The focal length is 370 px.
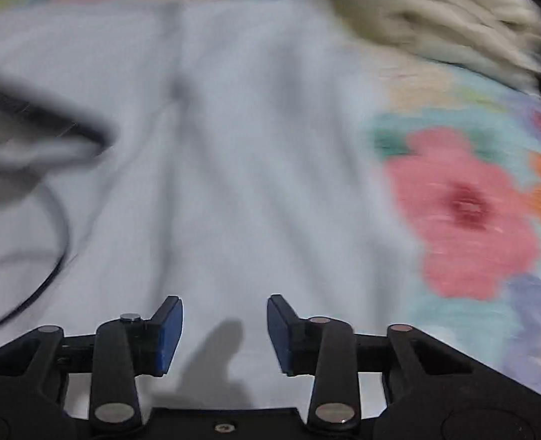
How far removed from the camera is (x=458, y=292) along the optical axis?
23.3 cm

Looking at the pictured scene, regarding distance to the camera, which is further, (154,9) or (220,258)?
(154,9)

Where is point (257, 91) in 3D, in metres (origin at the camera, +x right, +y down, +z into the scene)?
(-0.009, -0.107, 0.301)

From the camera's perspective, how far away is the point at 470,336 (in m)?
0.216

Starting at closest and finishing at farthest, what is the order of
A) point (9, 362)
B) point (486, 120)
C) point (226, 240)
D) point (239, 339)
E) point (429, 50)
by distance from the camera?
point (9, 362) → point (239, 339) → point (226, 240) → point (486, 120) → point (429, 50)

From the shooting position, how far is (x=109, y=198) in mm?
223

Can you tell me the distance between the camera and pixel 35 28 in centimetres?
36.1

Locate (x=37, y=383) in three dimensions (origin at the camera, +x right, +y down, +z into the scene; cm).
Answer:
(-4.4, 3.2, 5.7)

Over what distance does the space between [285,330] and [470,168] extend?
274 millimetres

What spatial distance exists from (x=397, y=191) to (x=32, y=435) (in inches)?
10.69

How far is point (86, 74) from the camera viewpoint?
1.004 ft

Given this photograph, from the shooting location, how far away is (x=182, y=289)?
0.633 feet

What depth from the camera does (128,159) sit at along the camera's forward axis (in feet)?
0.810

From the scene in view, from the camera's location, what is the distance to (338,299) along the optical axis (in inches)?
7.79

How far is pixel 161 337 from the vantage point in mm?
99

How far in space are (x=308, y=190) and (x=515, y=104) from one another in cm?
34.7

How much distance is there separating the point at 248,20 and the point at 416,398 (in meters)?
0.400

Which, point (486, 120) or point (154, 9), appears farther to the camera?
point (154, 9)

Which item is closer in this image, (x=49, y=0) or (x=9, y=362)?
(x=9, y=362)

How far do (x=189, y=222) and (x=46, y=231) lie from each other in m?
0.093

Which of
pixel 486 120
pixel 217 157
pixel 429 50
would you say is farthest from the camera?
pixel 429 50

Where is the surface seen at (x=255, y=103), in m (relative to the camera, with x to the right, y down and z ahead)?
(-0.010, -0.094, 0.292)

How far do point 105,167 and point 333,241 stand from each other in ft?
0.530
